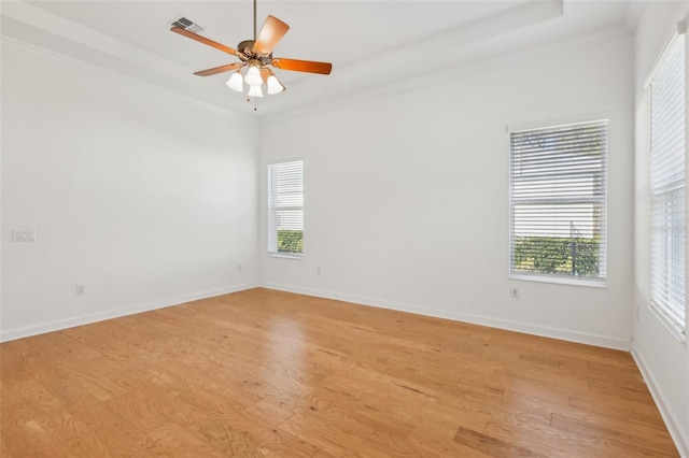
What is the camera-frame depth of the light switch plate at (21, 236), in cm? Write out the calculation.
Opposite edges: (11, 235), (35, 235)
Actual span parallel to the image plane ≈ 24.6 cm
Apparent span = 35 - 11 = 24 px
Focal length ≈ 330 px
Depth = focal length · actual span / apparent span = 330 · 24.6 / 24 = 338.3 cm
